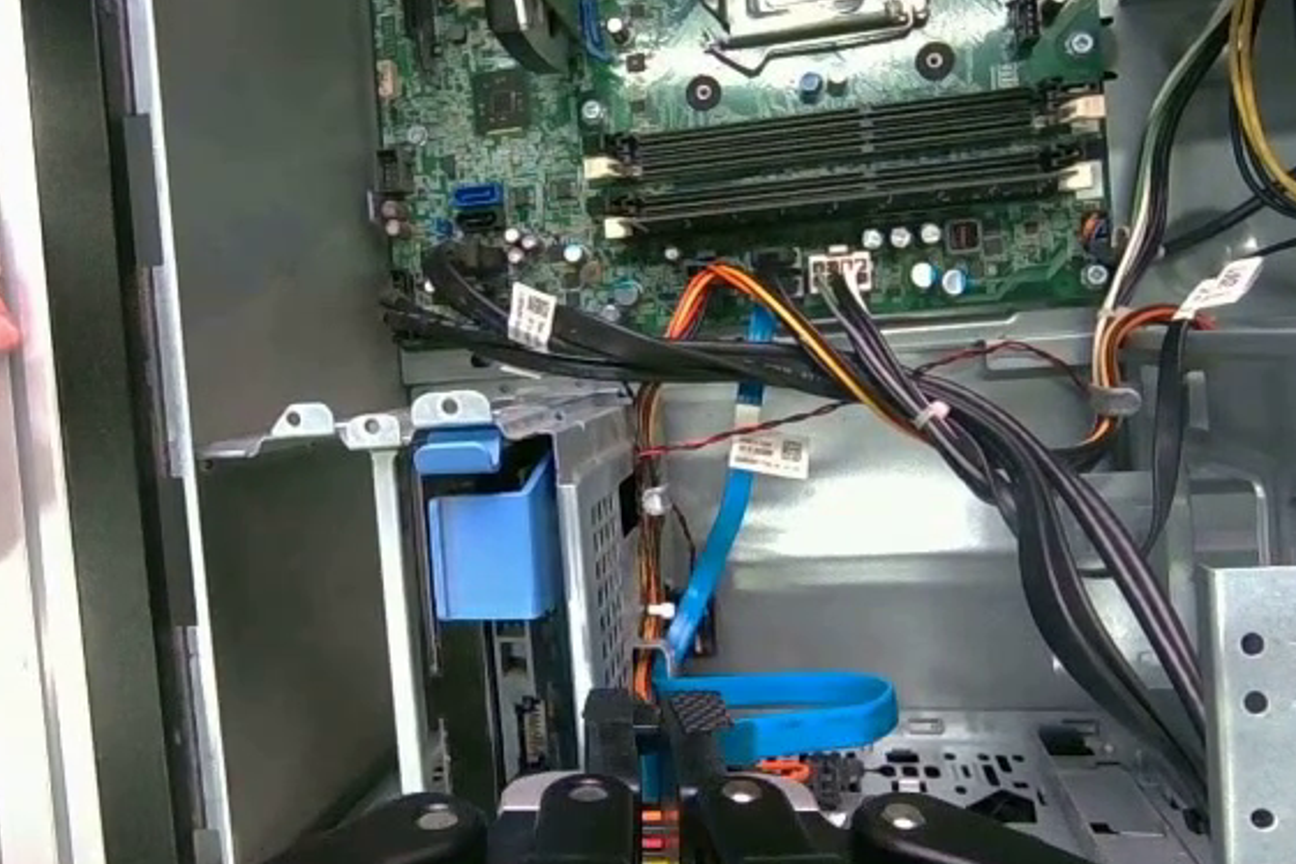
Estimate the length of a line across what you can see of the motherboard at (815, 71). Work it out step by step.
Actual span ≈ 24.5 cm
Edge pixels: (377, 71), (1103, 71)
Apparent span = 1103 − 377 = 726 px
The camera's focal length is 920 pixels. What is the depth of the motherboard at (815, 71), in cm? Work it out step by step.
Distance from the camera = focal length × actual span ÷ apparent span = 920 × 24.5 ÷ 726 = 31.0 cm
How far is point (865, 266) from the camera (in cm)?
28.4
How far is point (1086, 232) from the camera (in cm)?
27.8
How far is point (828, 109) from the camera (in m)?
0.300
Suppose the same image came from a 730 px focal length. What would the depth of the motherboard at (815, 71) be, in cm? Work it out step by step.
Distance from the camera = focal length × actual span ÷ apparent span = 730 × 24.5 ÷ 726 = 24.6 cm
